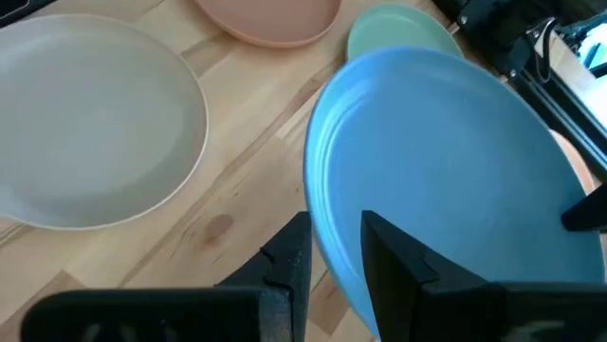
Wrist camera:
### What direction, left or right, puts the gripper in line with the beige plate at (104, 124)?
Left

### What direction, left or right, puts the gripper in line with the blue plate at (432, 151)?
Right

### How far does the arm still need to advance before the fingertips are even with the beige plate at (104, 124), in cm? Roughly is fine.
17 cm

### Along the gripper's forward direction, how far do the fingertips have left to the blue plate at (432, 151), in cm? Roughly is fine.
10 cm

